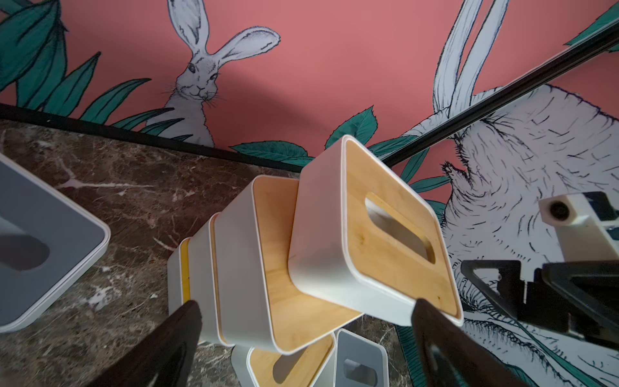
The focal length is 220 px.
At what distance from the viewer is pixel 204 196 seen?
44.8 centimetres

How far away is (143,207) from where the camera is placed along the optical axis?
1.220ft

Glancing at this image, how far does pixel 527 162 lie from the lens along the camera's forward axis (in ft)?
1.781

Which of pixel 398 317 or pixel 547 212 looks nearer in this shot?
pixel 398 317

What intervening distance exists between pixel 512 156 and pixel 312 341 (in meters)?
0.698

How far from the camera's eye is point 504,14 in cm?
39.4

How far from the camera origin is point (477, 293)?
0.592m

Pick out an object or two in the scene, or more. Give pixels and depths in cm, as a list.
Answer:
- top box (368, 234): 15.9 cm

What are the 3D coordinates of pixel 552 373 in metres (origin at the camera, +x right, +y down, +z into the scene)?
(0.555, 0.387, 0.483)

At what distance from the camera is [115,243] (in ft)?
1.083

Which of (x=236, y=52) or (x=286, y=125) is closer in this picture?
(x=236, y=52)

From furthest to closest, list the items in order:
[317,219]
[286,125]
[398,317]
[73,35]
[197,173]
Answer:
1. [286,125]
2. [197,173]
3. [73,35]
4. [398,317]
5. [317,219]

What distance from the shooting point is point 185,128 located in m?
0.464

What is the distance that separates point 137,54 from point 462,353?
1.496ft

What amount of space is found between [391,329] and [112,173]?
0.780 meters

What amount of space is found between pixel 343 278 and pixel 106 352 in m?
0.351

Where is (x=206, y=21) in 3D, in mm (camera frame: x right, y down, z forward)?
(-138, -221, 307)

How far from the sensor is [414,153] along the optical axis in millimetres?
743
